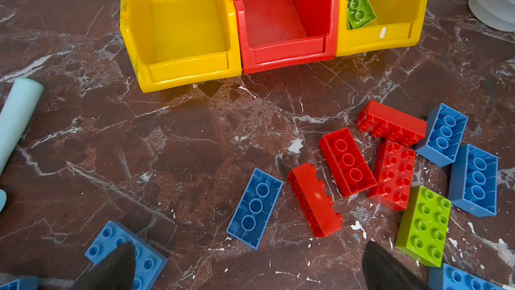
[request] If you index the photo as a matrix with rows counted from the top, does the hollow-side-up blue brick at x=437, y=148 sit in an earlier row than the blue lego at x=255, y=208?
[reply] yes
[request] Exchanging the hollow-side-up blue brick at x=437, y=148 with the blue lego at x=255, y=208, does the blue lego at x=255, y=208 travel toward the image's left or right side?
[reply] right
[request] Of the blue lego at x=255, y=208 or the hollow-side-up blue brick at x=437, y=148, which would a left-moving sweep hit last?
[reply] the blue lego
